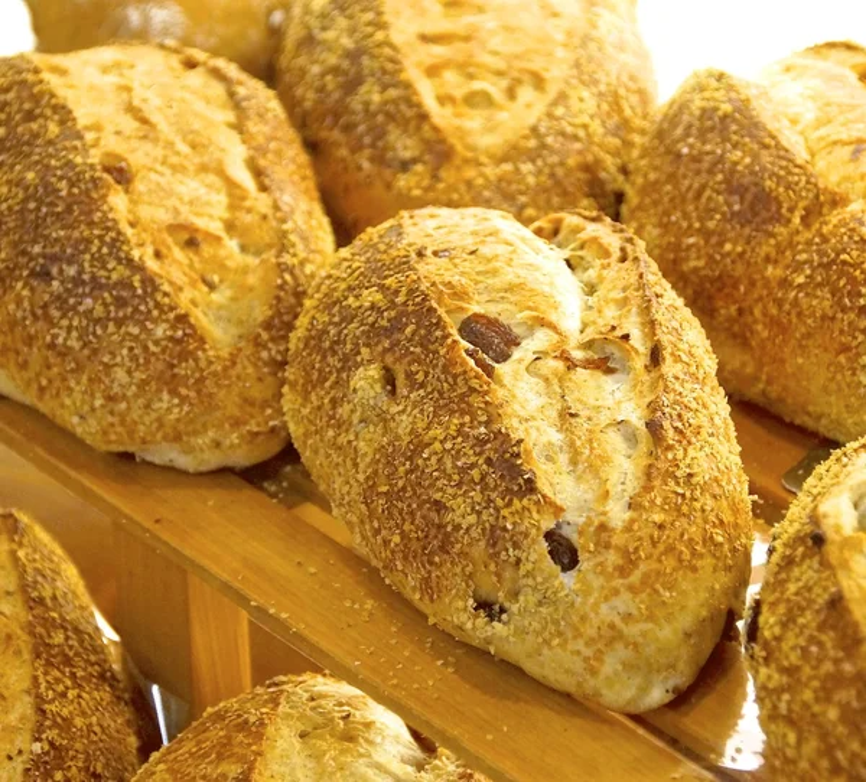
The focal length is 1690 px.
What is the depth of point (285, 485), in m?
0.624
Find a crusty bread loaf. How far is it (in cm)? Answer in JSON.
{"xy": [528, 446], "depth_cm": 52.5}
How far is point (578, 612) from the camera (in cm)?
51.4
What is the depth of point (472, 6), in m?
0.668
